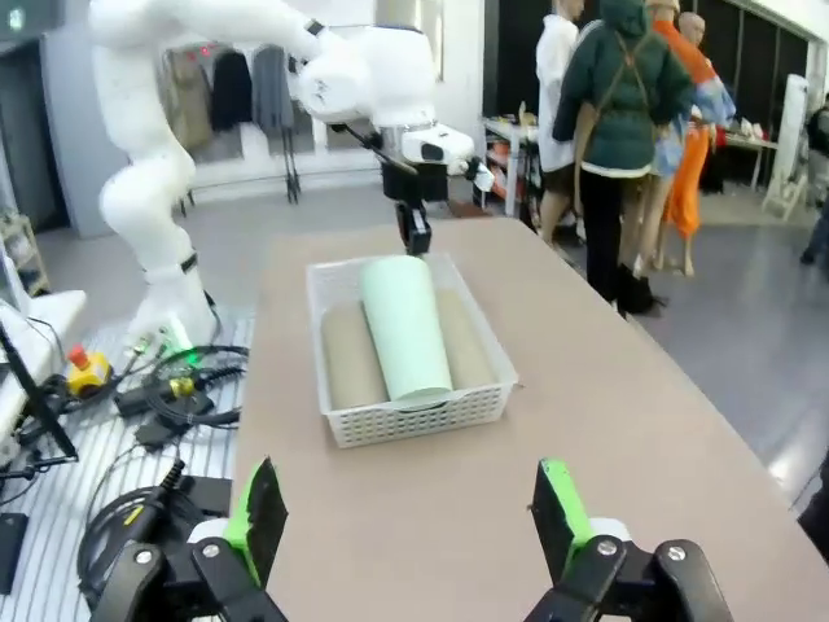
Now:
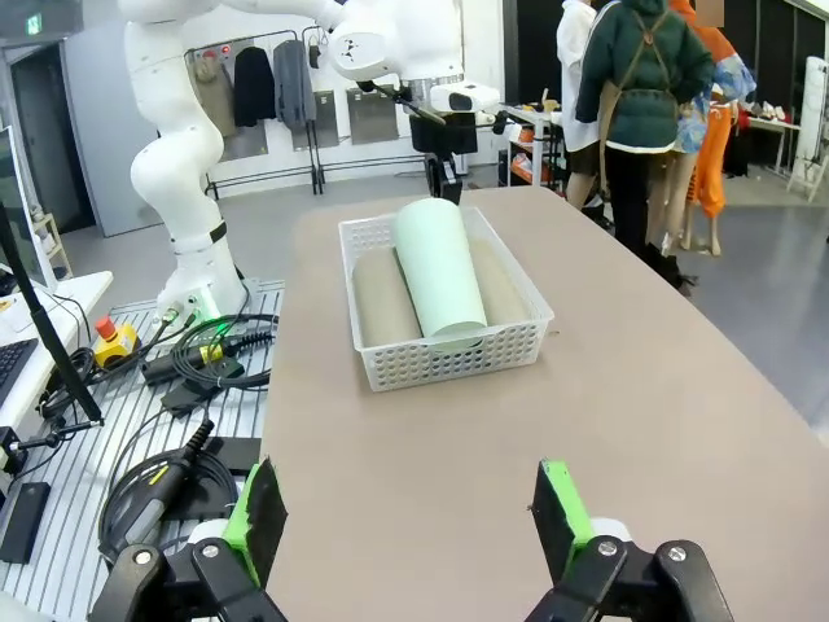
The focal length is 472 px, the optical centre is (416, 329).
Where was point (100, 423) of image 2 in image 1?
[74, 458]
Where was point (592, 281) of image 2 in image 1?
[560, 328]
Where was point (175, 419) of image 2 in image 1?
[148, 454]
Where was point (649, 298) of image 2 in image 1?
[616, 347]
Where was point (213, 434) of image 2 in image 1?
[185, 473]
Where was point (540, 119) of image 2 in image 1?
[517, 136]
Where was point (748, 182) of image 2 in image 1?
[723, 198]
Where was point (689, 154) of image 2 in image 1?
[665, 177]
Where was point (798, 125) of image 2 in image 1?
[776, 143]
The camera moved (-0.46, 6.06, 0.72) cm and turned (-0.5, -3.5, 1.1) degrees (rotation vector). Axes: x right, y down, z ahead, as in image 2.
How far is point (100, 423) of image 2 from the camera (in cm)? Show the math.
Match in image 1: (74, 458)
Lens distortion: too large to triangulate
Depth by eye ≈ 58.0 cm
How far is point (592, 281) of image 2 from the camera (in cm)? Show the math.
Match in image 1: (560, 328)
Lens distortion: too large to triangulate
Depth by eye ≈ 67.6 cm
